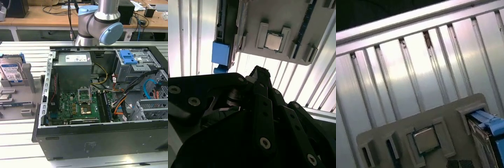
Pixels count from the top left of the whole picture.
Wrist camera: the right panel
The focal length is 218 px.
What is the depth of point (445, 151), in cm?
32.6
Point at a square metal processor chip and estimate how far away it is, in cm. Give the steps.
Location: (427, 140)
Endpoints: (422, 129), (430, 151)
Apparent size = √((430 - 422)² + (151 - 129)²) = 23 px
Real size ≈ 3.4 cm
Depth = focal length · real size / apparent size = 218 · 3.4 / 23 = 32.2 cm
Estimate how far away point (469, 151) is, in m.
0.333
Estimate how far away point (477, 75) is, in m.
0.347
